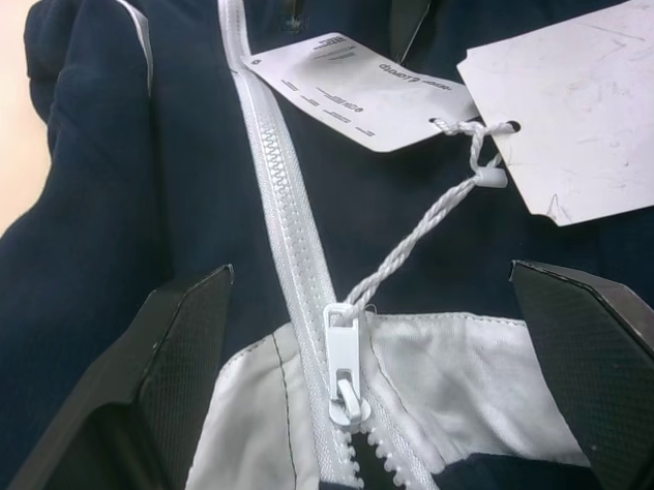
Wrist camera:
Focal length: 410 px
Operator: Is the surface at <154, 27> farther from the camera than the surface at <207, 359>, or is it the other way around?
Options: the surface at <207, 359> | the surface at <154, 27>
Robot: the surface at <154, 27>
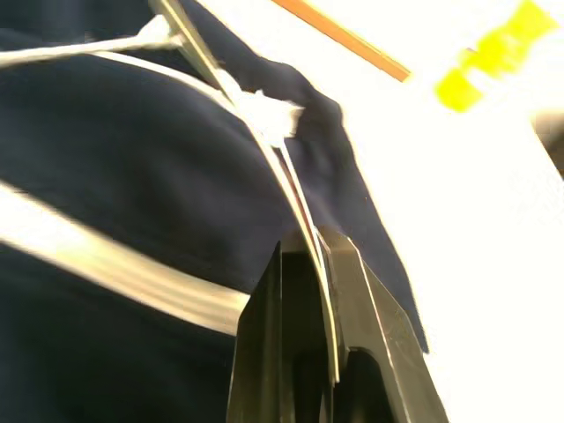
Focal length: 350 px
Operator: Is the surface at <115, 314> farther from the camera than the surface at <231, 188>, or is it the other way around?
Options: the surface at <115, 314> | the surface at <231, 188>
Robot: the surface at <231, 188>
